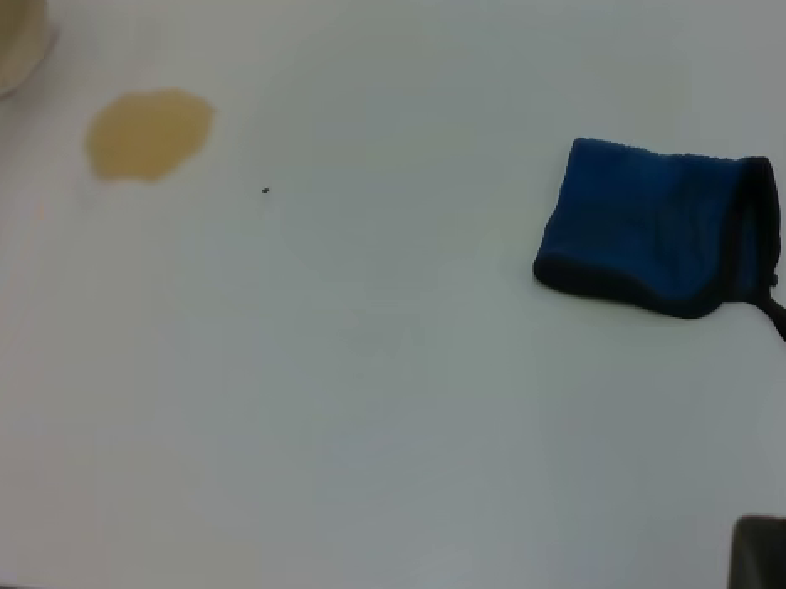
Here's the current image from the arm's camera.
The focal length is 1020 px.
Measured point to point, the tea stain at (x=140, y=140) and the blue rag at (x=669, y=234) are thirty-two centimetres apart.
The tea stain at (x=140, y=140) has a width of seven centimetres.
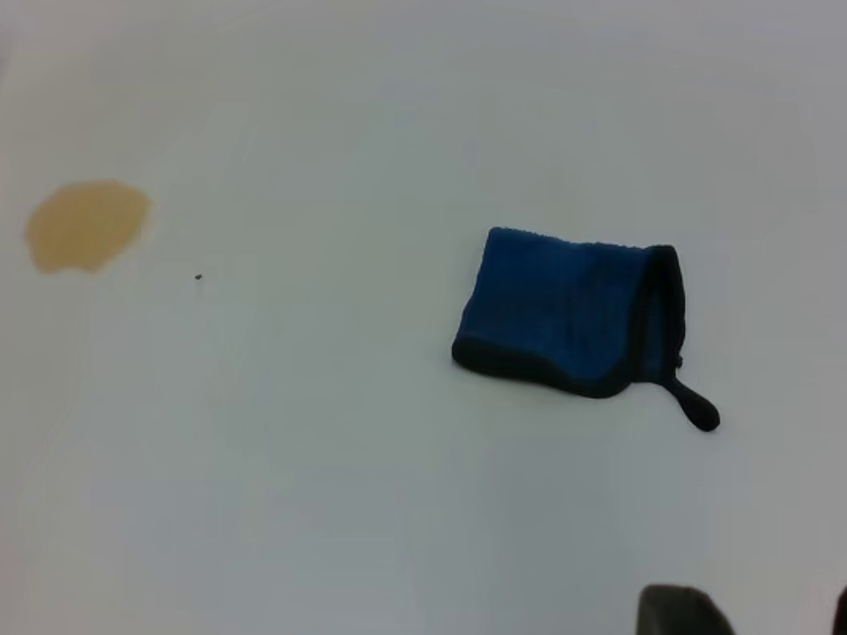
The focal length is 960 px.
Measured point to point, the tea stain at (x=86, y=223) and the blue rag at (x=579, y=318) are thirty-two centimetres apart.
